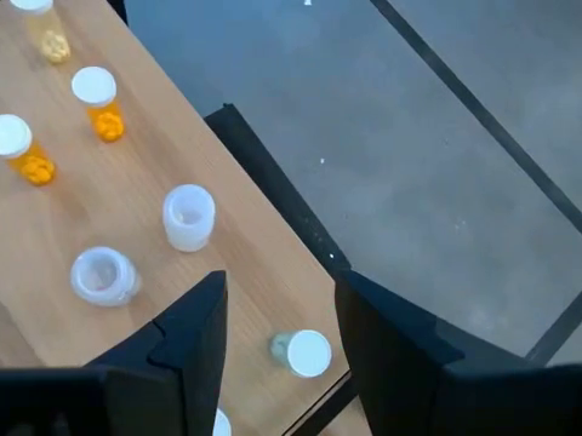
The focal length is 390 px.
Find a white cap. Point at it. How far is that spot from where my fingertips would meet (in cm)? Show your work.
Where the fingertips would meet: pixel (288, 284), depth ≈ 10.9 cm
White cap: pixel (92, 84), depth ≈ 24.9 cm
Forward = object depth − fingertip depth = 24.9 − 10.9 = 14.0 cm
Right of the fingertips ≈ -11.1 cm
Down from the fingertips ≈ -10.4 cm
Total distance = √(forward² + right² + down²) = √(14.0² + (-11.1)² + (-10.4)²) = 20.7 cm
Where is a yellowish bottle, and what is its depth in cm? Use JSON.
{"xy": [9, 141], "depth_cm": 23.0}
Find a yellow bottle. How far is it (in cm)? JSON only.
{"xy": [41, 18], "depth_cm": 26.9}
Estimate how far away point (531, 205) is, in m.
1.56
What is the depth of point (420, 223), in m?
1.45
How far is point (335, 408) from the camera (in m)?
0.28
